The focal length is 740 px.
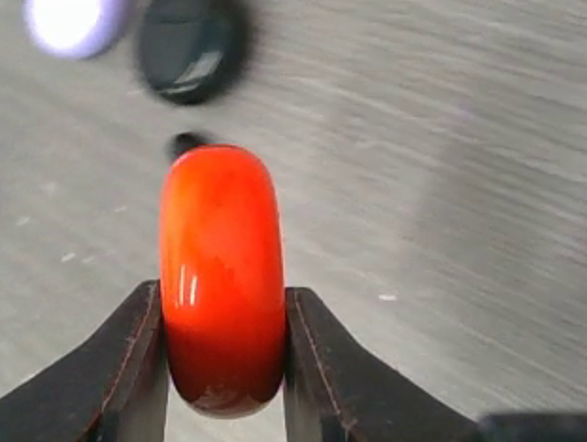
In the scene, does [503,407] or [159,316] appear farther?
[503,407]

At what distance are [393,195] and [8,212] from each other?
19.2cm

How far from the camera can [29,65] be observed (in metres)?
0.338

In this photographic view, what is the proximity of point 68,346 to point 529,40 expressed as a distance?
21.8cm

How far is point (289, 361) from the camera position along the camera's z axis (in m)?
0.121

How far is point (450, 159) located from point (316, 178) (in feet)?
0.156

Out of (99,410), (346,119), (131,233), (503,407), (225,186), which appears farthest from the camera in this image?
(131,233)

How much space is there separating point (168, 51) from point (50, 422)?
0.690 feet

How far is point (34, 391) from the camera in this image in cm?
8.9

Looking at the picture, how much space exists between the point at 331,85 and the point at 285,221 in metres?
0.050

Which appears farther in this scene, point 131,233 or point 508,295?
point 131,233

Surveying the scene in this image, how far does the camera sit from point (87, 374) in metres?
0.095

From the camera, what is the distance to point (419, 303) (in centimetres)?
23.8

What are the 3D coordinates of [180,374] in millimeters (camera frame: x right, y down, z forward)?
(-19, 25, 121)

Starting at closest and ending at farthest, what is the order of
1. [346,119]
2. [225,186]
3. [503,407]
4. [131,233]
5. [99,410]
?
[99,410]
[225,186]
[503,407]
[346,119]
[131,233]

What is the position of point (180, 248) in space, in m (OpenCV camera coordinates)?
(-0.018, 0.004, 0.117)

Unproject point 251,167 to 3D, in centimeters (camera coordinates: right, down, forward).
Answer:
(-0.7, -0.9, 12.6)

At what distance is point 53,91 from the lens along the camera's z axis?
329 millimetres

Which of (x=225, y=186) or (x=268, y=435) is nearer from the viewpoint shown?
(x=225, y=186)

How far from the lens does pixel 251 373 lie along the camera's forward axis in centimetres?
11.9

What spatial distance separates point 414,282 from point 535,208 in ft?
0.142

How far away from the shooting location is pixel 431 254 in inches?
9.34

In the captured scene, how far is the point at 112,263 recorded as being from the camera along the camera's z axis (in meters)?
0.305
